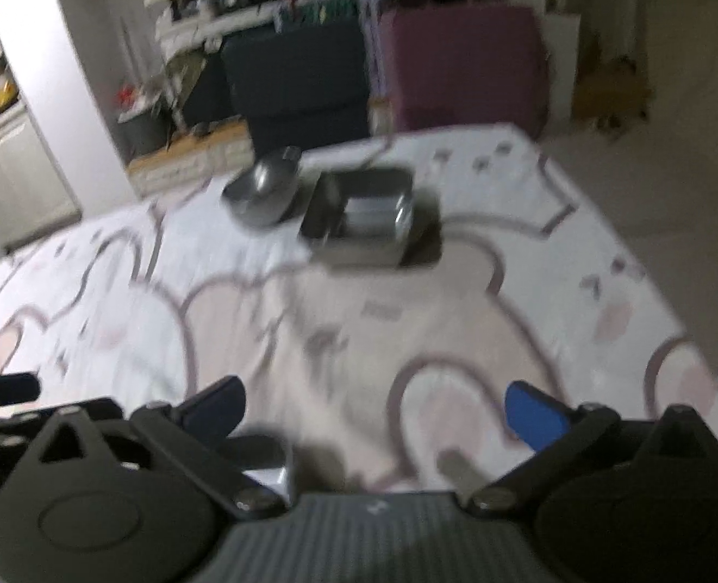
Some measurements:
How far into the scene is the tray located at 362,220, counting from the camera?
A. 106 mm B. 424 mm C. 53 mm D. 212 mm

B

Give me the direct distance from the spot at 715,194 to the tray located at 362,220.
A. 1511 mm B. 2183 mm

B

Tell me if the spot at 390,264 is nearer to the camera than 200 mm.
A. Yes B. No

B

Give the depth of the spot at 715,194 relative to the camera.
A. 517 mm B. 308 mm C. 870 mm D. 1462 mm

D

